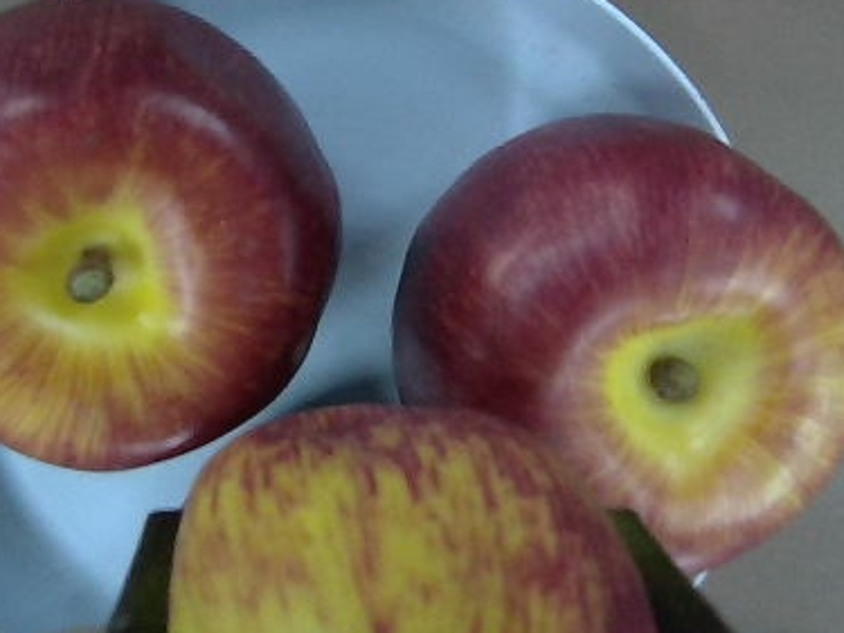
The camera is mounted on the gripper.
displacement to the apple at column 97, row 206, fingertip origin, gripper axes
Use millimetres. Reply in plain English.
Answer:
You'd move 43 mm left, 55 mm up and 4 mm back.
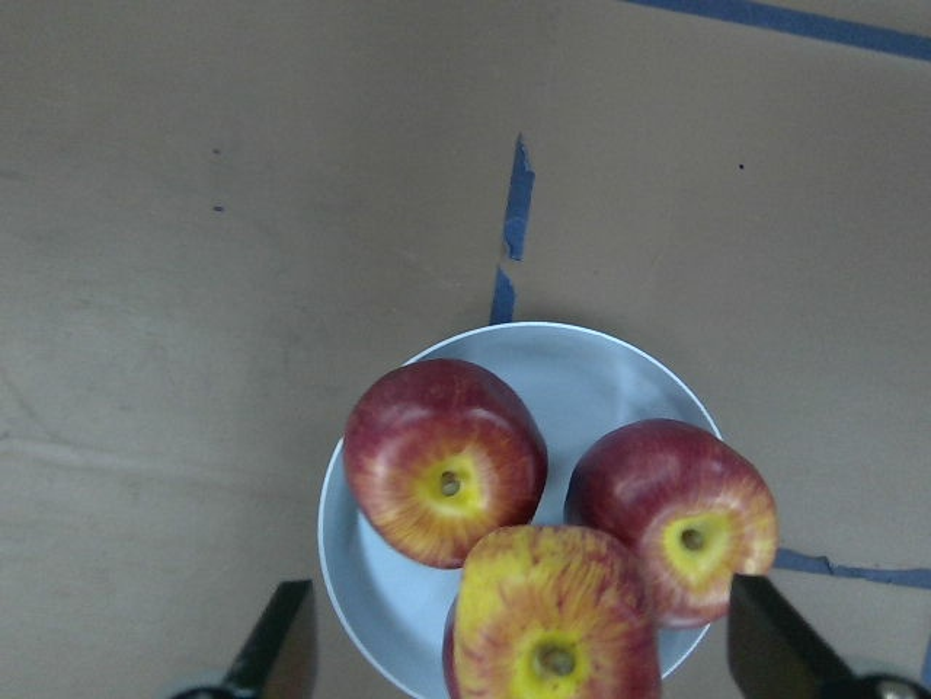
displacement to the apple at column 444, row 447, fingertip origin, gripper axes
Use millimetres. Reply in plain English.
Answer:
You'd move 20 mm left, 16 mm up and 74 mm forward.
